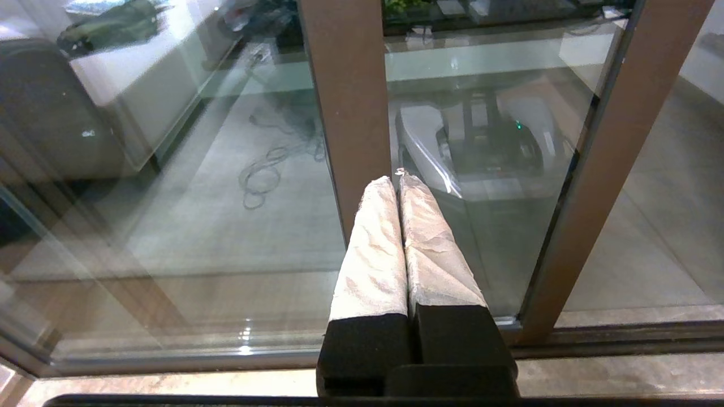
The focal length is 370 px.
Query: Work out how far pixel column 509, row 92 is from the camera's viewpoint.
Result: about 47.2 cm
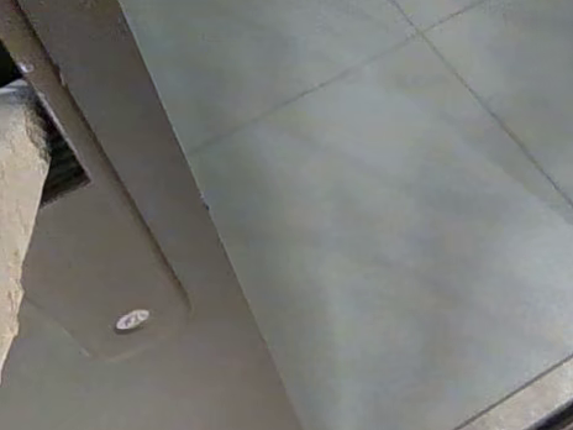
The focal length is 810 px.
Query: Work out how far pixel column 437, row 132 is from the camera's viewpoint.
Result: about 142.4 cm
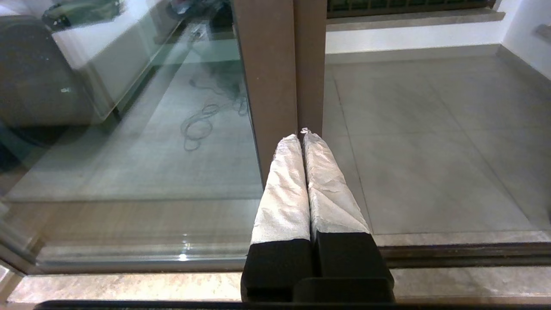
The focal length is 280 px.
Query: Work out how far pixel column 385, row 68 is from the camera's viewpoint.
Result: about 189.9 cm
